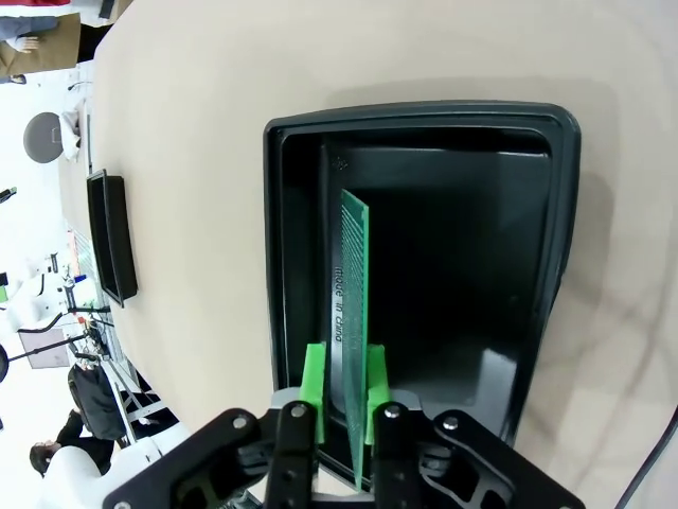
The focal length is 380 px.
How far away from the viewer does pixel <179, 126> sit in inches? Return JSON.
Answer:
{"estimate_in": 12.0}
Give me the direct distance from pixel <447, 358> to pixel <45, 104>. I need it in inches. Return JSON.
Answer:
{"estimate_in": 131.1}
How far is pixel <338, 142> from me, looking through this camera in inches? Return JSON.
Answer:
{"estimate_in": 7.0}
